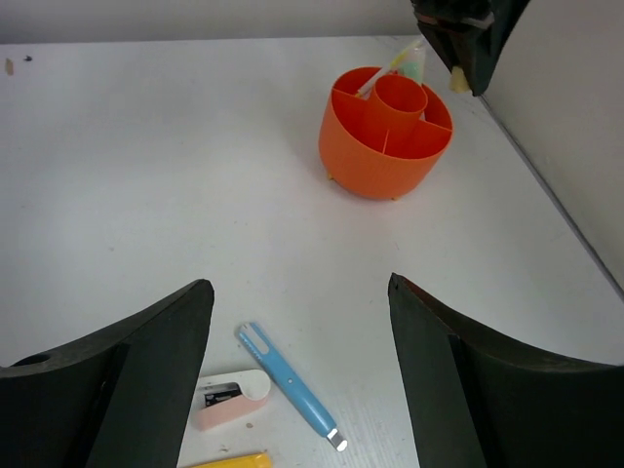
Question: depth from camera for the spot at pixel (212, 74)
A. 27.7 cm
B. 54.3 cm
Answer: B

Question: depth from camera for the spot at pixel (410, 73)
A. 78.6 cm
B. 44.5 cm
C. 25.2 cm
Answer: B

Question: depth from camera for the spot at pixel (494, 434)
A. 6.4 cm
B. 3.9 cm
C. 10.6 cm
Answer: A

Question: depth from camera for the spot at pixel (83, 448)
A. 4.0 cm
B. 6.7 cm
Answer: B

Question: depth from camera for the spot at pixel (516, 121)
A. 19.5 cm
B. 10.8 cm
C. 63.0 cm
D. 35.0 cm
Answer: C

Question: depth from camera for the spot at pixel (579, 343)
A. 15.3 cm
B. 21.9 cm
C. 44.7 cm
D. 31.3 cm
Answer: C

